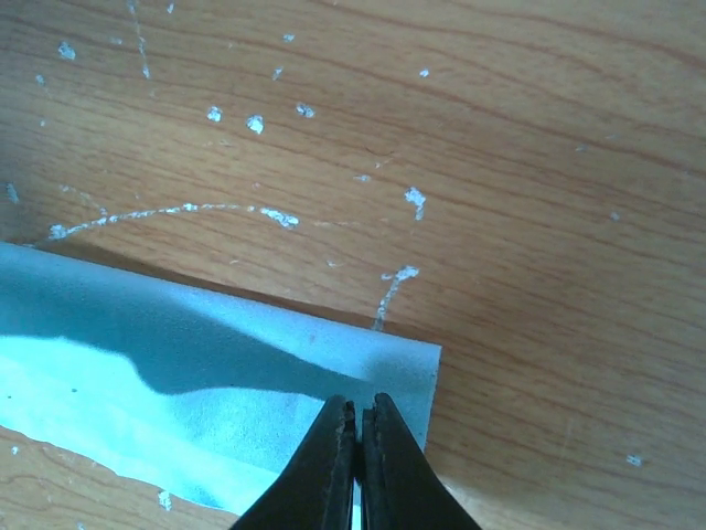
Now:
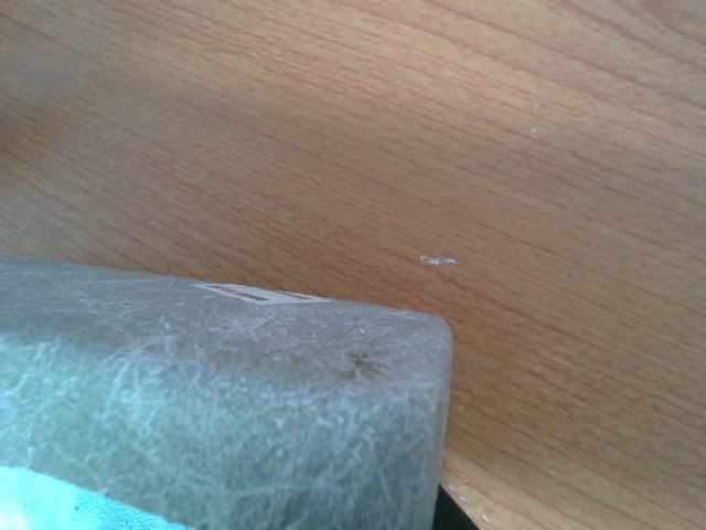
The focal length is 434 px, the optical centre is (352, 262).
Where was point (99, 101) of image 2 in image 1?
out of view
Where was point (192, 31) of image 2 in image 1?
out of view
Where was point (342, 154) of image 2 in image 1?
out of view
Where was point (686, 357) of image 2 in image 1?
out of view
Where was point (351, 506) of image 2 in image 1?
moved
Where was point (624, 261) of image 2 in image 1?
out of view
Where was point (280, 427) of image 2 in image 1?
moved
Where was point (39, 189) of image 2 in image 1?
out of view
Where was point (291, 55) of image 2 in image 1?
out of view
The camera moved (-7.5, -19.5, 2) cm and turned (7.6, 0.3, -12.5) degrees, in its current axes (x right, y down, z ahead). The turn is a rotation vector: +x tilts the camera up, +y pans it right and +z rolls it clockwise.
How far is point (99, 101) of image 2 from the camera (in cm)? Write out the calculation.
Match in image 1: out of view, so can't triangulate
Estimated depth ≈ 15.7 cm
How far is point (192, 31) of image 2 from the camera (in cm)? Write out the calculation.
Match in image 1: out of view, so can't triangulate
Estimated depth ≈ 14.9 cm
